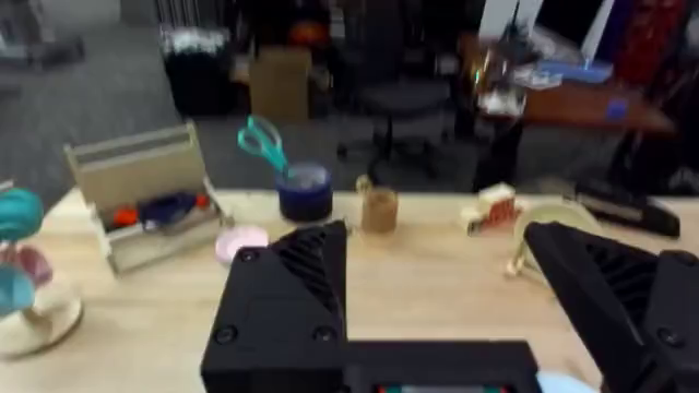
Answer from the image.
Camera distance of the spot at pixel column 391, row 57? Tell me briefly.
It's roughly 2.51m from the lens.
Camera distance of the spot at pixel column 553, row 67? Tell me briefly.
It's roughly 1.90m from the lens.
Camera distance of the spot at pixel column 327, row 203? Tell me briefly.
It's roughly 0.68m from the lens.
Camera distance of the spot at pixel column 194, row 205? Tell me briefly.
It's roughly 0.64m from the lens.
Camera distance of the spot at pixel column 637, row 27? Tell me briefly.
It's roughly 2.79m from the lens.
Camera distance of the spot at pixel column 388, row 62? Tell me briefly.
It's roughly 2.51m from the lens.
